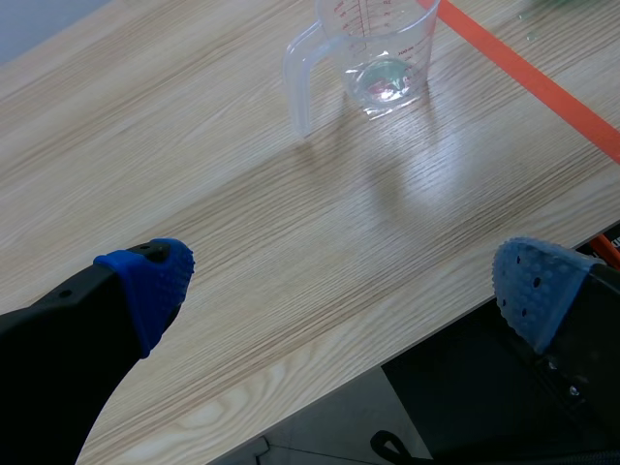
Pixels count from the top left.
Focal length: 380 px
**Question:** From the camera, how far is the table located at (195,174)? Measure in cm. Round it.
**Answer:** Looks like 36 centimetres.

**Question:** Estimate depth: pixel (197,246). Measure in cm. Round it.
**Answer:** About 33 centimetres.

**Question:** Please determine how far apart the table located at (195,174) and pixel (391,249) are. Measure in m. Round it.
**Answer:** Roughly 0.20 metres.

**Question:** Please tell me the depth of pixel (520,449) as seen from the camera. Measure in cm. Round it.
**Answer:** About 40 centimetres from the camera.

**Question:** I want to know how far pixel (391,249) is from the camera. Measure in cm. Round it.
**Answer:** Estimated at 28 centimetres.

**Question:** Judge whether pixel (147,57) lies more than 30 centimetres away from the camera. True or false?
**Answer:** True

